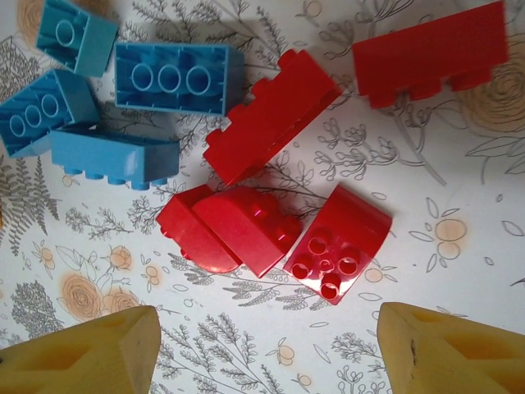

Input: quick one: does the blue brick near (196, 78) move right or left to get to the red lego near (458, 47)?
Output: Right
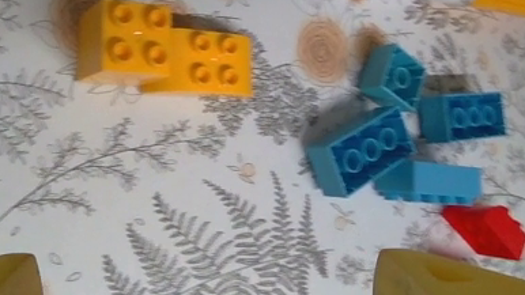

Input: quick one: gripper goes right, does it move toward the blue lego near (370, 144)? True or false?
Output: True
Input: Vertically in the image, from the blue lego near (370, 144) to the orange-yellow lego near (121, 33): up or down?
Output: Up
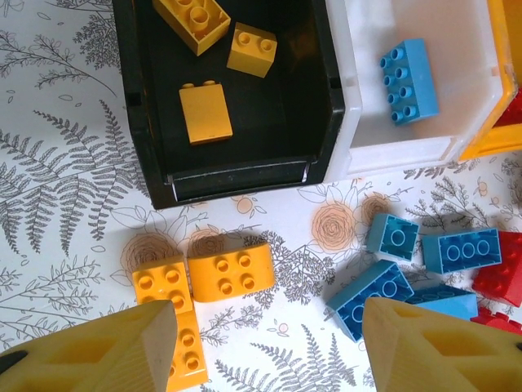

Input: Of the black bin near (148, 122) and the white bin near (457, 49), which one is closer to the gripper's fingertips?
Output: The black bin
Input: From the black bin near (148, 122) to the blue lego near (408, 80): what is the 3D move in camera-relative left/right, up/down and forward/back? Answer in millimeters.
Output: 178 mm right, 57 mm up, 95 mm forward
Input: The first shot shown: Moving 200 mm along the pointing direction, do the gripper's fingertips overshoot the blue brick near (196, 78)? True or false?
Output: True
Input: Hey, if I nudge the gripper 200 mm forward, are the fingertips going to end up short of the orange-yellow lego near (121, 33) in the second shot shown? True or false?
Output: False
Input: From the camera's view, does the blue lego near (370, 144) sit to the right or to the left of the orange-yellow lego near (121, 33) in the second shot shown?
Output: Right
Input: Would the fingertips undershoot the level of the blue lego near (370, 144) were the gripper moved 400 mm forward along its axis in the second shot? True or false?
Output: False
